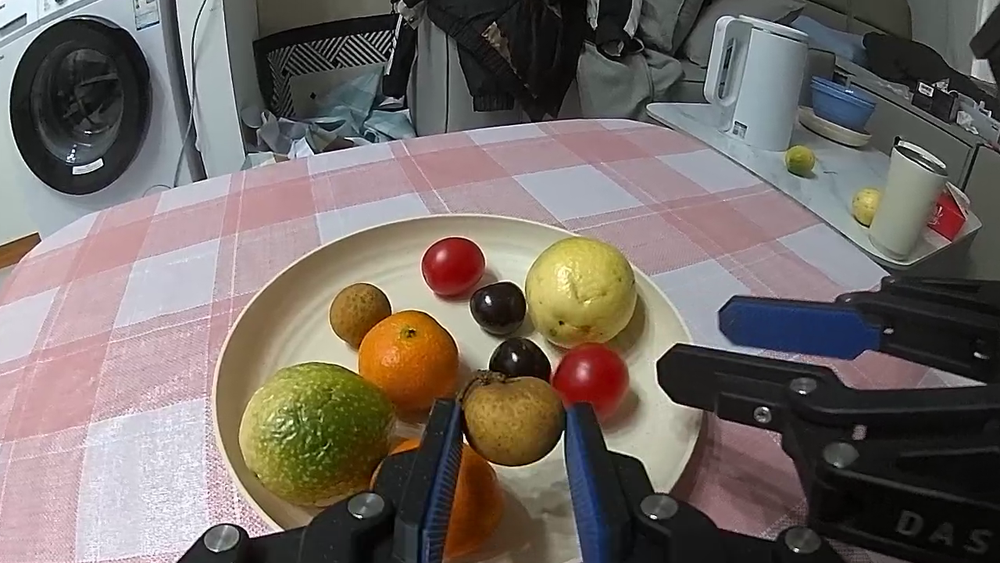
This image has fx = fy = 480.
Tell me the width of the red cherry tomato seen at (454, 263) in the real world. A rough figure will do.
Around 3 cm
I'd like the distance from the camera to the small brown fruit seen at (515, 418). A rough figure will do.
Around 12 cm
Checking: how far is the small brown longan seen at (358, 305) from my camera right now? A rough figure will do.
Around 20 cm
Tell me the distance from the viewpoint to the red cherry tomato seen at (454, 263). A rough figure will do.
Around 23 cm
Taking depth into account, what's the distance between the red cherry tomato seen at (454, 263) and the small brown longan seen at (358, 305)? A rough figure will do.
Around 5 cm
